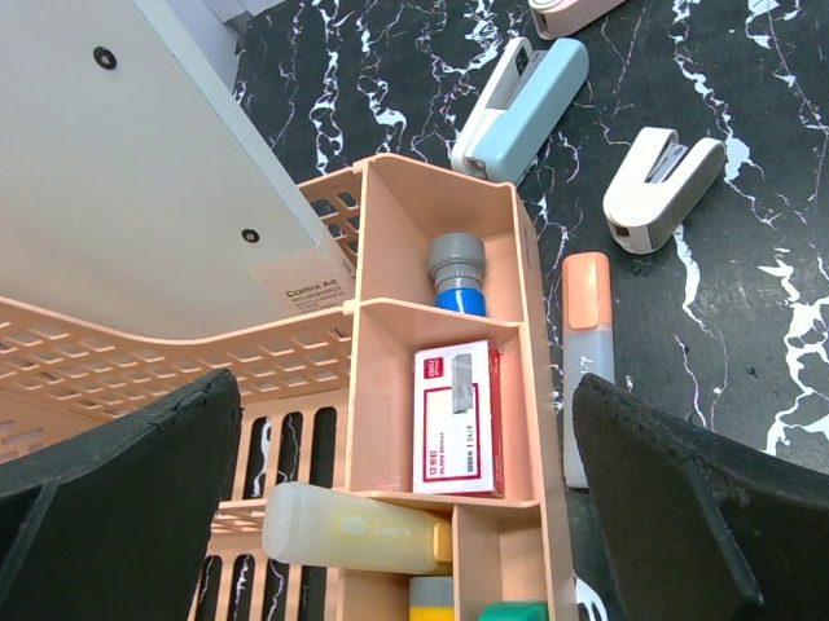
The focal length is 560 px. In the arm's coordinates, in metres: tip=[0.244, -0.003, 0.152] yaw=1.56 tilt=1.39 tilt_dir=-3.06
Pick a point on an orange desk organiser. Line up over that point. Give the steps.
Orange desk organiser: pixel (446, 259)
Going straight down, the gripper lands at: (521, 470)
Offset right in the picture ≈ -0.030 m
Offset up in the picture ≈ 0.115 m
Picture right, in the arm's axes = (cos(yaw), sin(yaw)) = (cos(1.56), sin(1.56)) = (0.011, 1.000)
Picture up, in the arm's axes = (-sin(yaw), cos(yaw)) = (-1.000, 0.011)
Move = offset right × picture right + offset up × picture up = -0.030 × (0.011, 1.000) + 0.115 × (-1.000, 0.011) = (-0.115, -0.029) m
New position = tip + move = (0.244, -0.003) + (-0.115, -0.029) = (0.129, -0.032) m
Distance to move = √((-0.115)² + (-0.029)²) = 0.119 m
Already lined up (within 0.02 m)? 0.119 ≥ 0.02, so no
